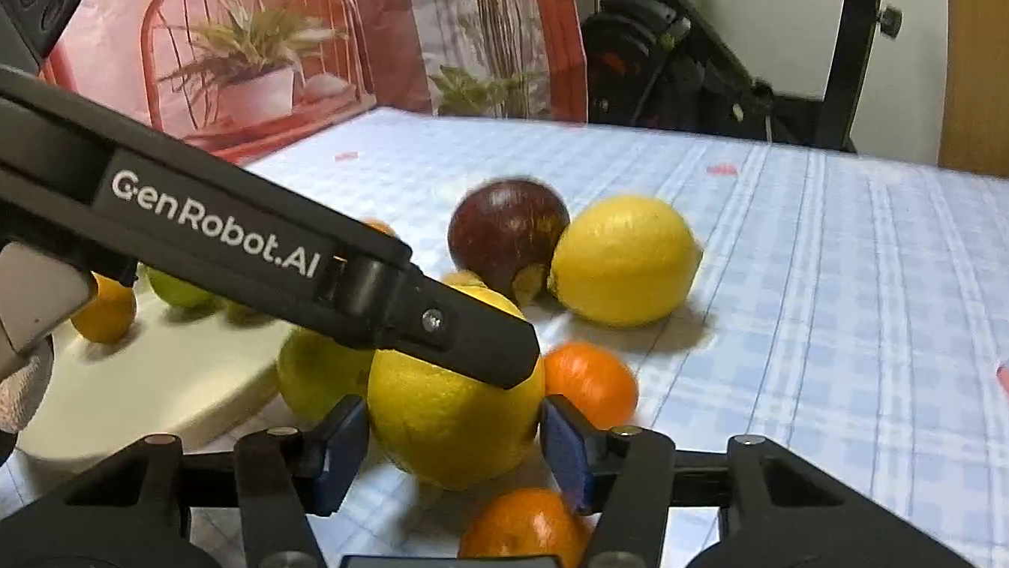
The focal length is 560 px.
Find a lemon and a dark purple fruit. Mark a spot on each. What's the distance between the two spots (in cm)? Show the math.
Lemon: pixel (628, 257), depth ≈ 21.4 cm
Dark purple fruit: pixel (502, 234), depth ≈ 24.9 cm
Offset across the image ≈ 4.8 cm
Depth offset = 24.9 - 21.4 = 3.5 cm
Total distance = √(offset across the image² + depth offset²) = √(4.8² + 3.5²) = 5.9 cm
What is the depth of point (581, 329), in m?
0.25
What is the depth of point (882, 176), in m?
0.33
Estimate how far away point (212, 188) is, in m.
0.08
